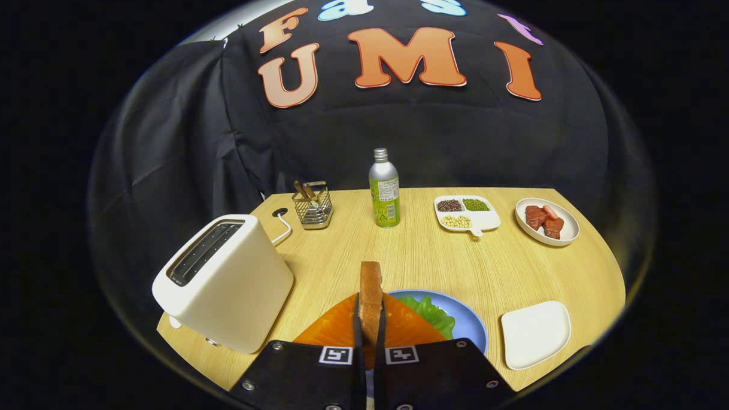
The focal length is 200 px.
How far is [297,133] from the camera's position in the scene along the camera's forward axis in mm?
723

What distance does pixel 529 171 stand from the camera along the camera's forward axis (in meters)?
0.531

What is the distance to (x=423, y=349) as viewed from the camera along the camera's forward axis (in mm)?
58

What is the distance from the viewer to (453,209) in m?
0.462

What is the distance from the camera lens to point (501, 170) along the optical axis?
1.876ft

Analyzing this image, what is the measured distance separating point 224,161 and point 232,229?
28.21 inches

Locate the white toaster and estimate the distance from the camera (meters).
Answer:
(224, 279), 0.168 meters

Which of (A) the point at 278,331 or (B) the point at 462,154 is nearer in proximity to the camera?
(A) the point at 278,331

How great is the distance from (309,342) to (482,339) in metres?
0.225

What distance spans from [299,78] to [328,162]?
1.403ft

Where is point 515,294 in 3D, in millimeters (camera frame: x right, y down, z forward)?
(253, 169, 221)

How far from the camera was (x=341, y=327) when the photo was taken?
0.289ft

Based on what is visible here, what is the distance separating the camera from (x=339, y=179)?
0.790m

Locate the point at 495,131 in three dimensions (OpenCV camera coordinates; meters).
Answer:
(0.434, -0.290, 0.507)

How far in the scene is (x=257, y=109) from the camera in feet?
2.351

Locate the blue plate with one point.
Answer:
(470, 327)

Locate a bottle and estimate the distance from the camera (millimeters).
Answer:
(384, 190), 404 millimeters

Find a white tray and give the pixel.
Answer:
(535, 333)

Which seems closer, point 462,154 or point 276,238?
point 276,238

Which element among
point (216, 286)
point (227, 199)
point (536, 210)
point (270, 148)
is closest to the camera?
point (216, 286)

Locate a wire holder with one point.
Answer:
(312, 206)

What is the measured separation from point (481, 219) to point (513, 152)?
375mm
